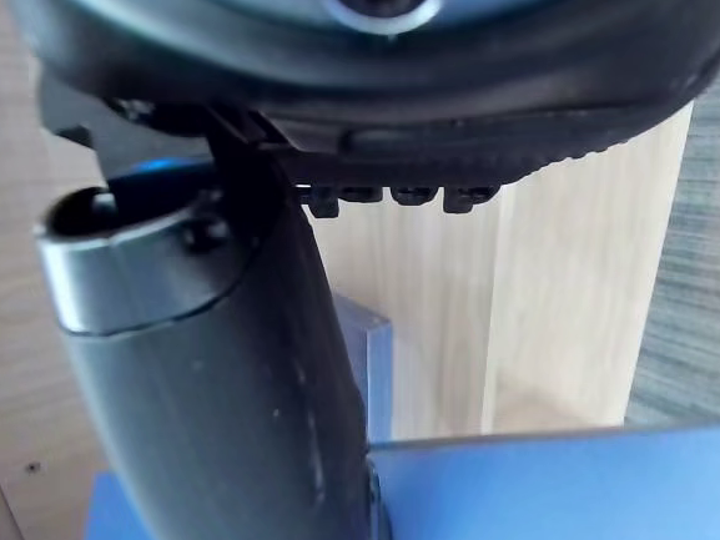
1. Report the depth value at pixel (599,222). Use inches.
23.2
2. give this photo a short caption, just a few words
dark robot parts over pale wood and blue
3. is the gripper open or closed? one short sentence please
you can't really tell from this view, since no pair of fingertips is clearly visible.
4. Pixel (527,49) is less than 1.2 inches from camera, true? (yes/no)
No.
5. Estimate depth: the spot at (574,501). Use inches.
4.1
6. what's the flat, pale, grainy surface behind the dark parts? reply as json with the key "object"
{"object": "wood or wood-look panel"}
